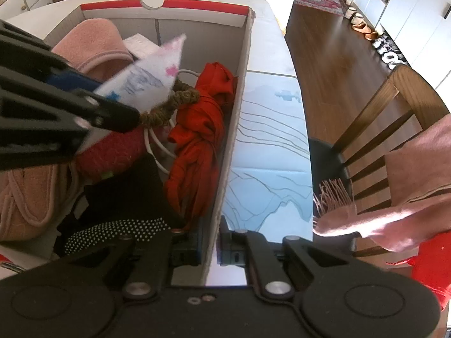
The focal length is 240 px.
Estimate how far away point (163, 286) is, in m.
0.057
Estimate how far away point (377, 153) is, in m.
1.090
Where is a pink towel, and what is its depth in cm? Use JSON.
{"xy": [93, 40], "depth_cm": 16.1}
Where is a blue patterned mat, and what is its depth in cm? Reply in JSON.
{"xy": [265, 170], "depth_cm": 23.5}
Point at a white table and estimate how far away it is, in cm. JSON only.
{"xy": [271, 53], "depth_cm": 31.8}
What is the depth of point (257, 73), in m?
0.296
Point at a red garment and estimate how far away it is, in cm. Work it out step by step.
Pixel: (201, 120)
Opposite edges: (169, 140), (219, 149)
Size in the image = √((219 - 169)² + (149 - 140)²) = 51 px
True size ≈ 4.1 cm
Distance from the camera = focal length · true size / size in the image = 240 · 4.1 / 51 = 19.3 cm
